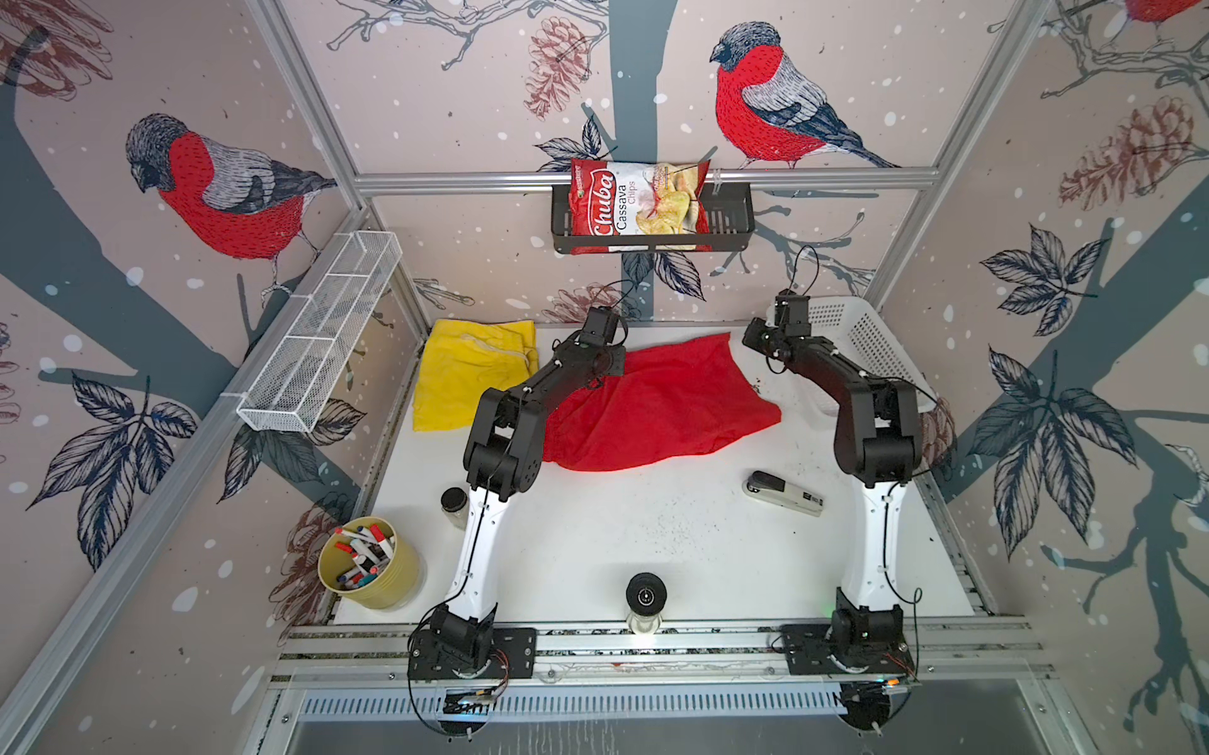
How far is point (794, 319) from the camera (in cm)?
87.6
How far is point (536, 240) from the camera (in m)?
1.11
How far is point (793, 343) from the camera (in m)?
0.83
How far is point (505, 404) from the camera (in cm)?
63.1
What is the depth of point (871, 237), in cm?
109.7
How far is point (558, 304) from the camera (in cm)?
124.8
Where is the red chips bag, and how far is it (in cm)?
(606, 197), 90.3 cm
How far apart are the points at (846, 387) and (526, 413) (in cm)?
44.1
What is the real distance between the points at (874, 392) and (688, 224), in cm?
46.6
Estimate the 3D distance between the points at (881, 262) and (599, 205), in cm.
73.5
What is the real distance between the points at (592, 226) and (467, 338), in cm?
45.3
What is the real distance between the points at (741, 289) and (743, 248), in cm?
28.1
